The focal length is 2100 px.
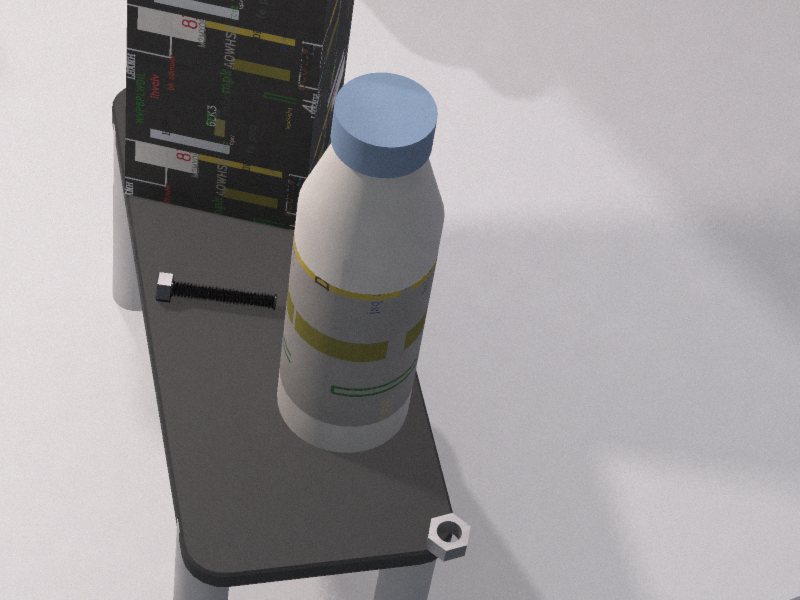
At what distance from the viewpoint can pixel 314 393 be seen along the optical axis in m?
0.677

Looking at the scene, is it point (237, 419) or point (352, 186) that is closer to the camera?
point (352, 186)

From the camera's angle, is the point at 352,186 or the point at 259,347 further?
the point at 259,347

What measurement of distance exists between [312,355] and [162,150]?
11.5 cm

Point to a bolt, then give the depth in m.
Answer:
(201, 292), 0.726 m

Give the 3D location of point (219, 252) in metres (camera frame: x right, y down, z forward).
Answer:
(-0.064, -0.017, 0.746)

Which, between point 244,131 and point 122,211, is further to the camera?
point 122,211

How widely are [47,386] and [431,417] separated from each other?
0.152 meters

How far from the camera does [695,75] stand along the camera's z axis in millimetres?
977

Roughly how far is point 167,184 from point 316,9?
0.109 metres

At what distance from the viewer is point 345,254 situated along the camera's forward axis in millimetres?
622

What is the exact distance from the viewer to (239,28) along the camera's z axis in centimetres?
68.5

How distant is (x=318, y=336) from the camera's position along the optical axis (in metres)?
0.655

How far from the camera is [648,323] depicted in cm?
87.9

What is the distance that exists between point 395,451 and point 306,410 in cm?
3.5

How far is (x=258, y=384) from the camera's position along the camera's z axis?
28.01 inches

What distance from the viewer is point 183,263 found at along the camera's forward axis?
2.433 feet

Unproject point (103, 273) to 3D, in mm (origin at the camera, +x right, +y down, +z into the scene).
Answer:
(-122, -11, 864)
